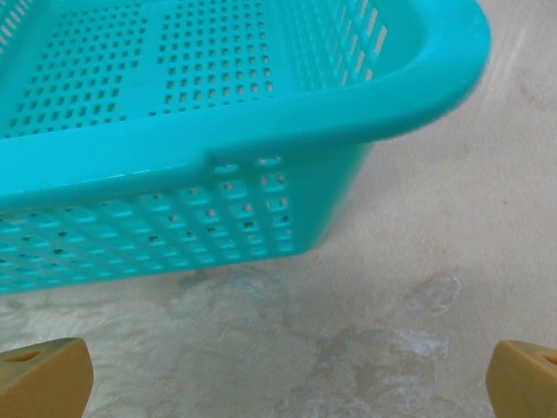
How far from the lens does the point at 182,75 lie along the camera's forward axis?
264 mm

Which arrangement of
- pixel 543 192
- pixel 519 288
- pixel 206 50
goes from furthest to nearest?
pixel 206 50
pixel 543 192
pixel 519 288

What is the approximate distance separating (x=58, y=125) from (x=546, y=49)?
0.310m

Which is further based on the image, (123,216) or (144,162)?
(123,216)

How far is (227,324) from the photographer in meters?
0.160

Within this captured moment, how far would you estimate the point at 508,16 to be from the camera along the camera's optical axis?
278mm

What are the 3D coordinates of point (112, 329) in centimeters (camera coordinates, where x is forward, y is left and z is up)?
(16.4, 6.9, -5.0)

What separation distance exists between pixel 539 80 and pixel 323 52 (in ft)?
0.460

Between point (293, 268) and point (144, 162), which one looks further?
point (293, 268)

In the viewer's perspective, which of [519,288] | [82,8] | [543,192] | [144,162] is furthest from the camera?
[82,8]

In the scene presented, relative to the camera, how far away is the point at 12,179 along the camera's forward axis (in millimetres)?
72

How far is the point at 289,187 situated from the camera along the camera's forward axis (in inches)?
4.34

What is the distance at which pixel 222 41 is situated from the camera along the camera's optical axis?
285 mm

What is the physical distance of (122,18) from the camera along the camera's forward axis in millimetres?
320

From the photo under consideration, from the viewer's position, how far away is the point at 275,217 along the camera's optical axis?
12.9 centimetres

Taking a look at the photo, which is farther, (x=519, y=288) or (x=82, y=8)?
(x=82, y=8)

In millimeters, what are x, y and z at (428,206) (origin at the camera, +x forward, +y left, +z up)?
(185, -71, 1)

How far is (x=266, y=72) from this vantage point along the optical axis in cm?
25.8

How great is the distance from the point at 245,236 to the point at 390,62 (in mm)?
72

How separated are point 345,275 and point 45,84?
0.244 m

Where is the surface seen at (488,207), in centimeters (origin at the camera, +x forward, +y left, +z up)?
(18.1, -9.7, 0.0)

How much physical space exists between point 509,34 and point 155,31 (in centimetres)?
25.2
